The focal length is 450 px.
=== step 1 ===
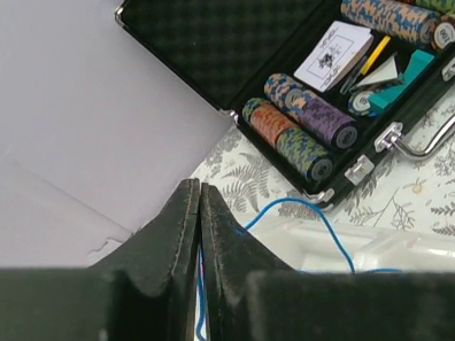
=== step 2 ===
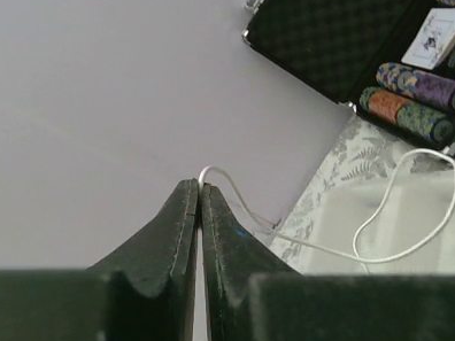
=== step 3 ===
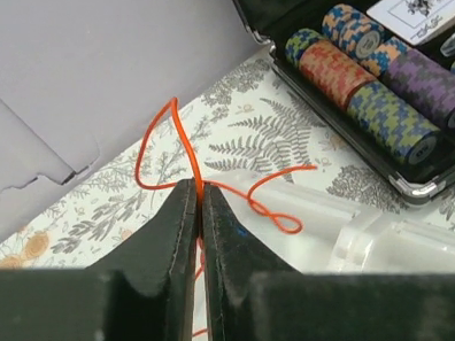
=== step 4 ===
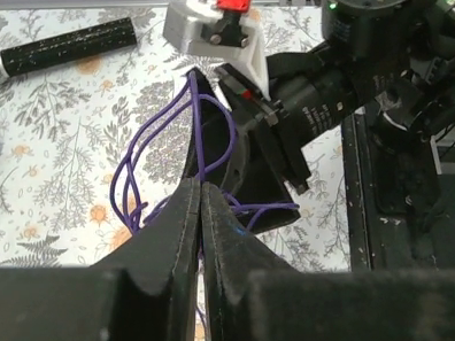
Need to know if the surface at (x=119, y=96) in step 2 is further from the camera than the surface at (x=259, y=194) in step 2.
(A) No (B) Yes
(A) No
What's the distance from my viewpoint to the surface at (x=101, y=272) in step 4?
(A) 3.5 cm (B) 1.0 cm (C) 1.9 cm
(A) 3.5 cm
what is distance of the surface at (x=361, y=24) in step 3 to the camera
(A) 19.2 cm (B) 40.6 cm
(B) 40.6 cm
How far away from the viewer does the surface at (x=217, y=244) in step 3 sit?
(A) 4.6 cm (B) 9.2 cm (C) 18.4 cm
(B) 9.2 cm
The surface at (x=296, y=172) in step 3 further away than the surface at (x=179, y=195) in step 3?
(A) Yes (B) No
(A) Yes
